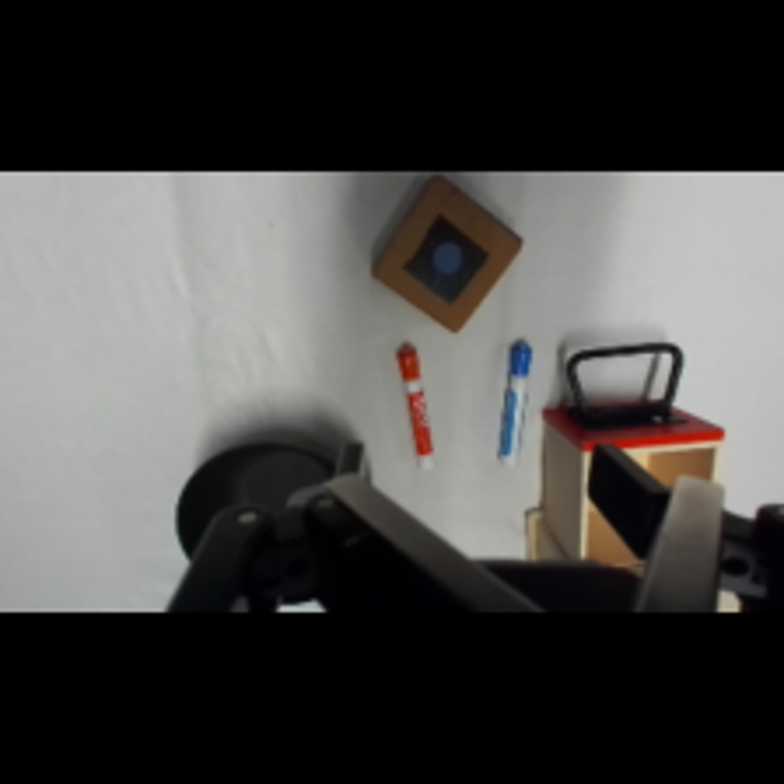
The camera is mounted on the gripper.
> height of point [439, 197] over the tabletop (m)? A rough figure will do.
0.04 m
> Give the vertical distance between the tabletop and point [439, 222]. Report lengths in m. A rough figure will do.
0.04 m
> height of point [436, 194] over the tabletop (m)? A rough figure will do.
0.04 m
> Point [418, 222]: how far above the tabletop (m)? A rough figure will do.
0.04 m
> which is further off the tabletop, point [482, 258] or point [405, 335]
point [482, 258]
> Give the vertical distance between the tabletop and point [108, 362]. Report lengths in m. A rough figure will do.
0.00 m
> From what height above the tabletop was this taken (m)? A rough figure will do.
0.39 m
